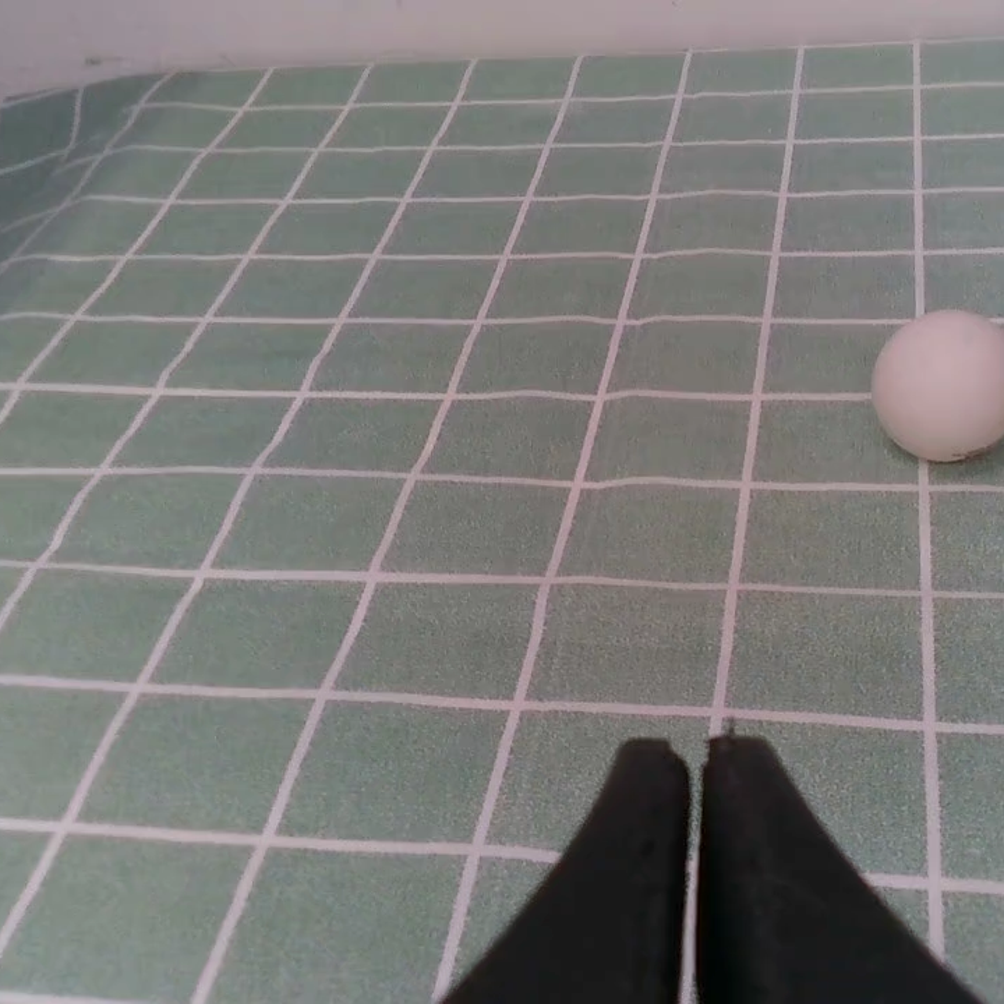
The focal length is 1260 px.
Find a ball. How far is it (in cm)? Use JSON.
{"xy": [948, 371], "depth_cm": 32.5}
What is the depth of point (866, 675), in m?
0.295
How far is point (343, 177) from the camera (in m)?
0.487
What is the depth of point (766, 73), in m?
0.530
